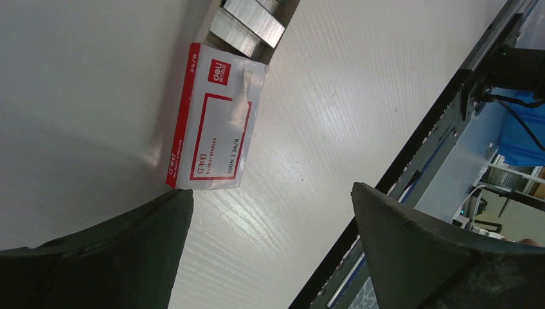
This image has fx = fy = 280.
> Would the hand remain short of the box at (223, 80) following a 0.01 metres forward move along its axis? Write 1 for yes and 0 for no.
1
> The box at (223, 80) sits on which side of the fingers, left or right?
Left
